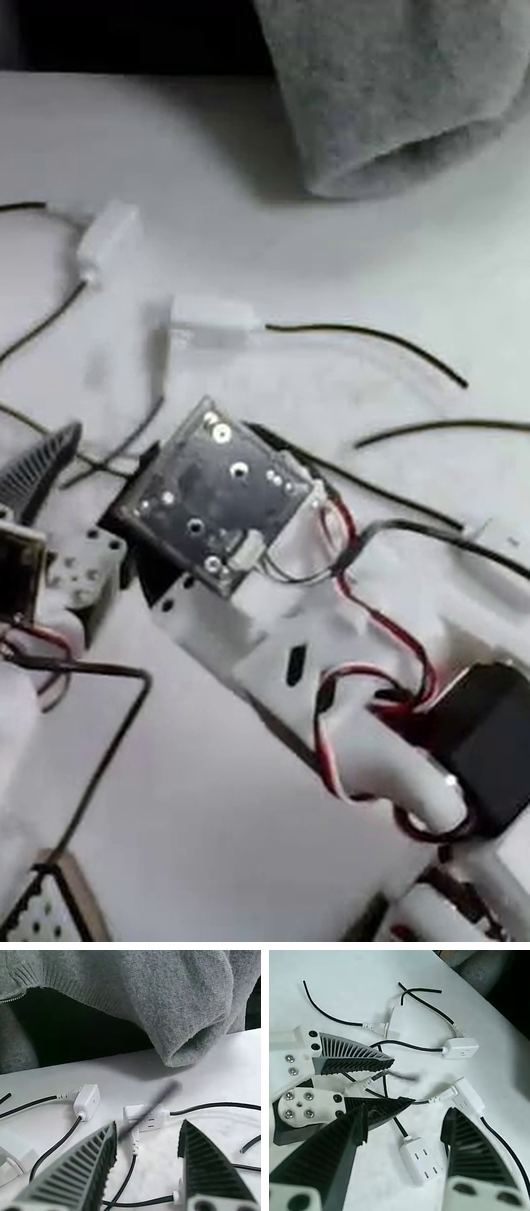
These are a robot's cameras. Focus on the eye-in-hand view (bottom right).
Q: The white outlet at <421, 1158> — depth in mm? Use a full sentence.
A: As far as I can tell, the white outlet at <421, 1158> is 290 mm from the camera.
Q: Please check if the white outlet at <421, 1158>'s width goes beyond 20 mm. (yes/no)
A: Yes.
